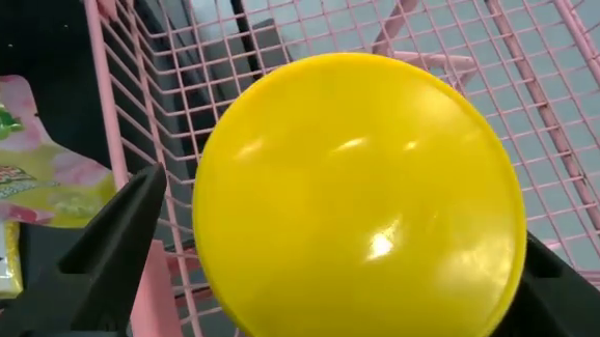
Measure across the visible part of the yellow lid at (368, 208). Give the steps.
True span ≈ 6.5 cm
Opposite edges: (194, 208), (522, 208)
Apparent span = 522 - 194 = 328 px
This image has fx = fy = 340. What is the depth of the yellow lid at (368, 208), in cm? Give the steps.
Depth = focal length × true span / apparent span = 340 × 6.5 / 328 = 6.7 cm
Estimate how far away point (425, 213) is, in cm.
6.5
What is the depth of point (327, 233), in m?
0.064
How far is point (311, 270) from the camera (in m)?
0.064
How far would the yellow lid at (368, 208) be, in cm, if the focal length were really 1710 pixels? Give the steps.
Depth = focal length × true span / apparent span = 1710 × 6.5 / 328 = 33.9 cm
